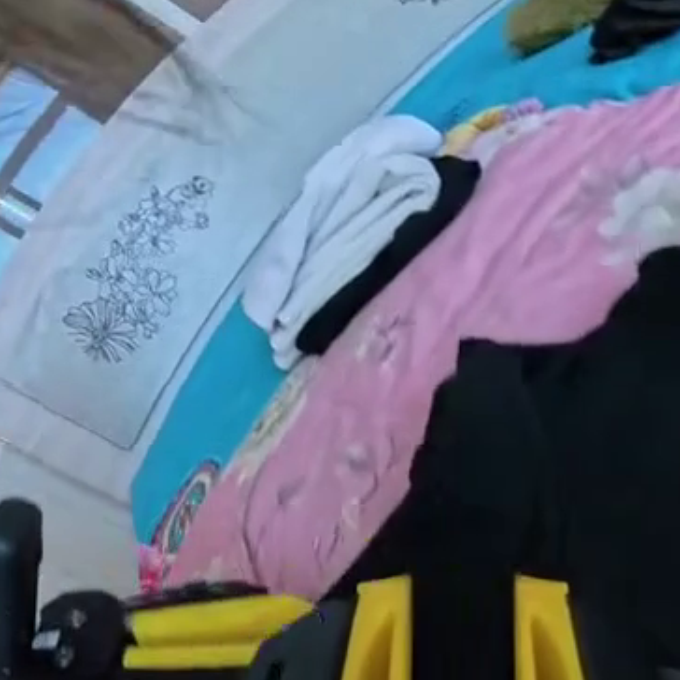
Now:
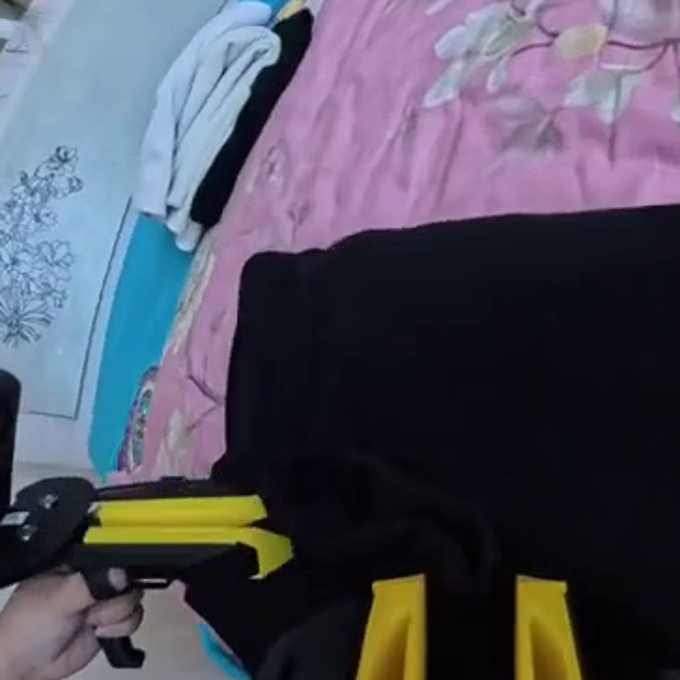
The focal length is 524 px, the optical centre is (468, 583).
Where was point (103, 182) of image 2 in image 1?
[230, 228]
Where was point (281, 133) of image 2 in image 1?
[410, 307]
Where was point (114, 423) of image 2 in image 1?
[160, 489]
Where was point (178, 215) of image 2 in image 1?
[283, 335]
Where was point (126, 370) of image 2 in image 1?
[186, 445]
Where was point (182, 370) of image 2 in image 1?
[239, 512]
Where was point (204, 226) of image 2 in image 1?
[306, 353]
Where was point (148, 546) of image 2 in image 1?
moved
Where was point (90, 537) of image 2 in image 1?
moved
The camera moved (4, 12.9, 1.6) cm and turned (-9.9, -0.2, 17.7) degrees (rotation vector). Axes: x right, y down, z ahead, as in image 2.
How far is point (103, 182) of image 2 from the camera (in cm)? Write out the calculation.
In image 1: (230, 228)
Lens distortion: too large to triangulate
Estimated depth ~ 63.6 cm
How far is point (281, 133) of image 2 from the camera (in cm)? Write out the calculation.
In image 1: (410, 307)
Lens distortion: too large to triangulate
Estimated depth ~ 34.8 cm
